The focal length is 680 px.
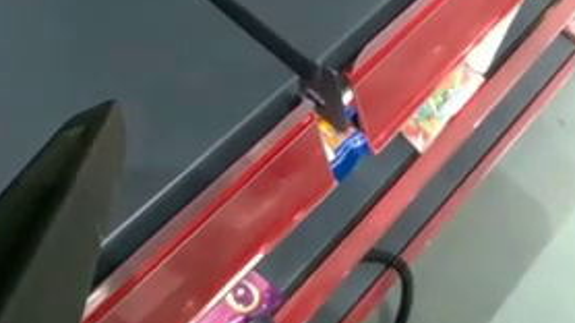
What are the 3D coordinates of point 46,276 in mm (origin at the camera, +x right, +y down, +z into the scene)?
(-32, 16, 95)

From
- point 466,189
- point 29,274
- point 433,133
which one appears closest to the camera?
point 29,274

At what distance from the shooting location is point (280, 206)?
0.815 feet

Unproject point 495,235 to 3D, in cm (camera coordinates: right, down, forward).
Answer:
(37.9, 13.6, 121.2)

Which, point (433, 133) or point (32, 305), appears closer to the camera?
point (32, 305)

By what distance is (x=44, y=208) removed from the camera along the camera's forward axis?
3.95 inches

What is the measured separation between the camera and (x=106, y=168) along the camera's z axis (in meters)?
0.12

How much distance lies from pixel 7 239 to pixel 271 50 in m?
0.17

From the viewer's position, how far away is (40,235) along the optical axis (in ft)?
0.31

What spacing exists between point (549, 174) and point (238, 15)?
1.16m

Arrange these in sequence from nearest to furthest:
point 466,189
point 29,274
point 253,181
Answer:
1. point 29,274
2. point 253,181
3. point 466,189

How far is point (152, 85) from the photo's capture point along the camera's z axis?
236 mm

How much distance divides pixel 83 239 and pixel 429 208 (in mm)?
1040

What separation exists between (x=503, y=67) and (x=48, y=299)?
73.6 centimetres

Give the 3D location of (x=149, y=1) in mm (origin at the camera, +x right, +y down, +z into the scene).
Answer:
(-50, -58, 253)

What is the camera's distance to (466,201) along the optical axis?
4.023ft

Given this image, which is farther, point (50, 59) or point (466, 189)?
point (466, 189)

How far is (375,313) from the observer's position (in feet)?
3.58

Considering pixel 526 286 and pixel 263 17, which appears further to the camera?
pixel 526 286

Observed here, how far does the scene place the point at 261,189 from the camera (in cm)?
23.6

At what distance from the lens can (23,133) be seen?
0.23 m

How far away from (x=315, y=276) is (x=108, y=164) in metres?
0.53

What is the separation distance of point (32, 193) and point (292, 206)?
15.8 centimetres
